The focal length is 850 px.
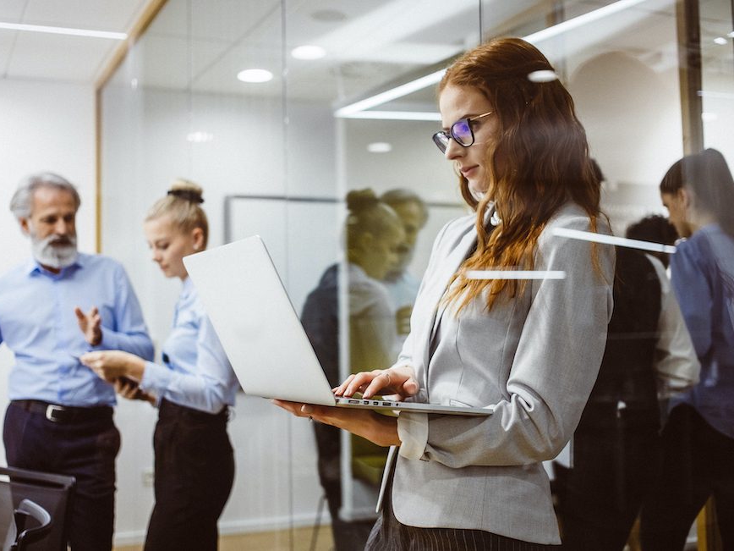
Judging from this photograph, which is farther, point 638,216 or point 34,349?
point 34,349

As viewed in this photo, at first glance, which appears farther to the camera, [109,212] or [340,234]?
[109,212]

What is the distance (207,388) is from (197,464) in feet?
0.79

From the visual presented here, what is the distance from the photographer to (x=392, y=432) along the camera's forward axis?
3.86 ft

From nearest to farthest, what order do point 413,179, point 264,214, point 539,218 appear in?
point 539,218
point 413,179
point 264,214

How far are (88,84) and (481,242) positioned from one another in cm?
295

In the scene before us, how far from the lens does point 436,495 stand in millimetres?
1188

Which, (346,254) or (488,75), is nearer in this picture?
(488,75)

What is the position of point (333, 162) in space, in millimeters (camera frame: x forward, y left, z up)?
(2505, 98, 331)

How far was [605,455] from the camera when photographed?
151 centimetres

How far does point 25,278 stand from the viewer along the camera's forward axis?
3.09m

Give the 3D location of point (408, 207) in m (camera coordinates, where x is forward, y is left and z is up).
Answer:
(2.24, -0.11, 0.18)

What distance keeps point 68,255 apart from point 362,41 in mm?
1451

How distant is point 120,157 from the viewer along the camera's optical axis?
3.76m

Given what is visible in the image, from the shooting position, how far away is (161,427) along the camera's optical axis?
2.62 metres

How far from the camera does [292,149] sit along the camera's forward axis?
2.62 metres

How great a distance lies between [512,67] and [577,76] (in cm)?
26

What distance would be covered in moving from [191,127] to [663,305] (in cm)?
227

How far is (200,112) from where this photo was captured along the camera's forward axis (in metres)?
3.17

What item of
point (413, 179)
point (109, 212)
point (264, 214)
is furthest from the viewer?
point (109, 212)

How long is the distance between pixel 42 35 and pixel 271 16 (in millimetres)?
1355

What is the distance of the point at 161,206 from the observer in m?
2.78

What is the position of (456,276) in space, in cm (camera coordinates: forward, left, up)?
(126, -13, 0)
